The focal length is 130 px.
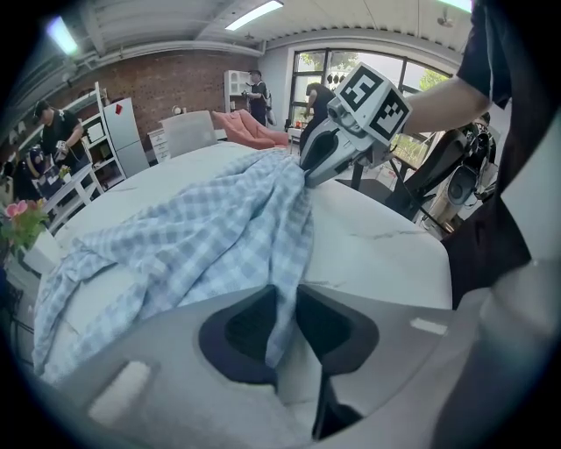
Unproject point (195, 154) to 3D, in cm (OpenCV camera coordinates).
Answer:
(-27.0, -20.2, 34.4)

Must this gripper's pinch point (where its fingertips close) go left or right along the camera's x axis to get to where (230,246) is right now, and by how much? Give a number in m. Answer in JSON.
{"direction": "left", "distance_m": 0.063}

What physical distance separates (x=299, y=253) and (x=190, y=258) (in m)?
0.113

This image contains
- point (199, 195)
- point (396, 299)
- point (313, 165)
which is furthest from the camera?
point (313, 165)

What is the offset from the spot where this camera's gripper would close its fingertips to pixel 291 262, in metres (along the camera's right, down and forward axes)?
(0.000, -0.012, 0.013)

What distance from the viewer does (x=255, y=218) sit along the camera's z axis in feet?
0.489

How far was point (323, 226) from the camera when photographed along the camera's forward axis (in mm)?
164

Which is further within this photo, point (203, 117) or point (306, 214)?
point (203, 117)

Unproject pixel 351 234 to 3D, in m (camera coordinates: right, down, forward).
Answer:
(0.088, 0.019, 0.160)

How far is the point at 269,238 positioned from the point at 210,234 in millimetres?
65

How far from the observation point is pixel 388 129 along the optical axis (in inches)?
4.62

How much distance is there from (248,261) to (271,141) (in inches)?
48.07

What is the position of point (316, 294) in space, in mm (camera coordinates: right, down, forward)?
(24, 53, 85)

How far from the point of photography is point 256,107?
232.2 cm

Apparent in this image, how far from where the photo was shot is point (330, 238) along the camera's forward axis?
15.0 centimetres

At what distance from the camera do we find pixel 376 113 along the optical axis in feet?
0.337

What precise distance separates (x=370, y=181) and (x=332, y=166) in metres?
1.044

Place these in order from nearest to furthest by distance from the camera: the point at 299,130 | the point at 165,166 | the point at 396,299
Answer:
the point at 396,299 → the point at 165,166 → the point at 299,130

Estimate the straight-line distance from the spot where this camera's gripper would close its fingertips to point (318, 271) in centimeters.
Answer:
2.8

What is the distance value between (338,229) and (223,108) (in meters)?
4.286

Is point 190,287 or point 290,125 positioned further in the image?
point 290,125

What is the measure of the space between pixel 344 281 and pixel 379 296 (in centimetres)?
4.5

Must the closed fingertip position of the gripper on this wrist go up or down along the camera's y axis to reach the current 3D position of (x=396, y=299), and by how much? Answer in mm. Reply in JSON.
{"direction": "down", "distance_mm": 33}

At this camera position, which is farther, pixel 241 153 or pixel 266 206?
pixel 241 153

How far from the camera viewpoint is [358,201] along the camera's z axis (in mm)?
221

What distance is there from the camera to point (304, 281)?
4.79 inches

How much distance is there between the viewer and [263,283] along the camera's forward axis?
111 millimetres
